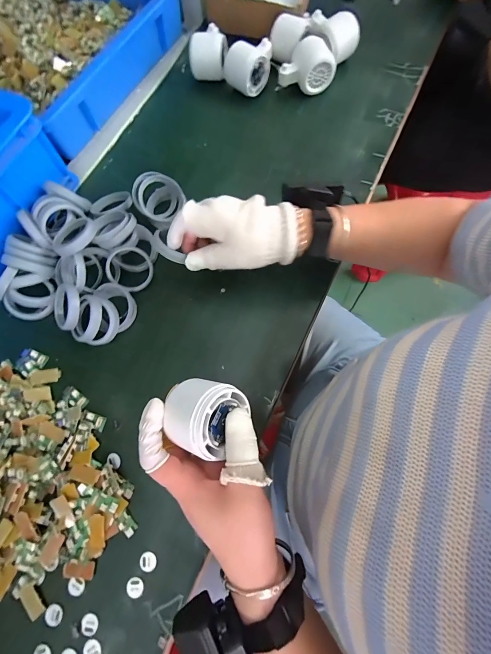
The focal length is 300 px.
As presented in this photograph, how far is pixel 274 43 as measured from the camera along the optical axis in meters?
0.508

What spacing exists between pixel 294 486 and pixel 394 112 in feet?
1.894

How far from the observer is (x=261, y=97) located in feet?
1.666

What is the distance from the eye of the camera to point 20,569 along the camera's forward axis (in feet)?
1.028

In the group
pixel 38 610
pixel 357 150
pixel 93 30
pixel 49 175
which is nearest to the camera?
pixel 38 610

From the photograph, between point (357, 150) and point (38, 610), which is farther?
point (357, 150)

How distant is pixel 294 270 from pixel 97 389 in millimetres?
283

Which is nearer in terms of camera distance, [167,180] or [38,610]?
[38,610]

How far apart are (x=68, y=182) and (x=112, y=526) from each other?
1.511 ft

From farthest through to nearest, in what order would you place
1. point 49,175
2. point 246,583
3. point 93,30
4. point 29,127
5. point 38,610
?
1. point 93,30
2. point 49,175
3. point 29,127
4. point 38,610
5. point 246,583

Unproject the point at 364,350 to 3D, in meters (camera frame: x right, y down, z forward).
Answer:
(0.201, 0.040, 0.508)

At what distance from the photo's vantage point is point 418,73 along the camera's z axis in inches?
19.87

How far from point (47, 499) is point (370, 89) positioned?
74.7 cm

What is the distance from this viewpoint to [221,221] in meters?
0.312

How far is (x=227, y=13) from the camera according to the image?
0.528m

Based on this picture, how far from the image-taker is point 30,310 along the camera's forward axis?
0.391 metres

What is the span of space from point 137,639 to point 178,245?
0.399m

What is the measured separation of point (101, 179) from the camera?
18.65 inches

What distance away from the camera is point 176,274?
410mm

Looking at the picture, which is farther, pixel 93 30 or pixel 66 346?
pixel 93 30

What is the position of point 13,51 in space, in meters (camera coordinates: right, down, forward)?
(-0.390, -0.464, 0.506)

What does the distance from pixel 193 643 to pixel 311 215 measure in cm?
36.7

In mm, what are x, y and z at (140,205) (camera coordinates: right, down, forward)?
(-145, -167, 413)
